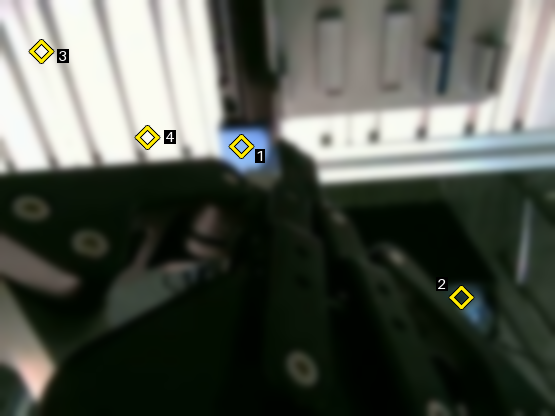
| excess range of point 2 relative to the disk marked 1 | 0.881m |
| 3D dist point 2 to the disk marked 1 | 1.033m |
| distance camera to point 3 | 0.295m |
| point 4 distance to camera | 0.338m |
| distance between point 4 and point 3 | 0.099m |
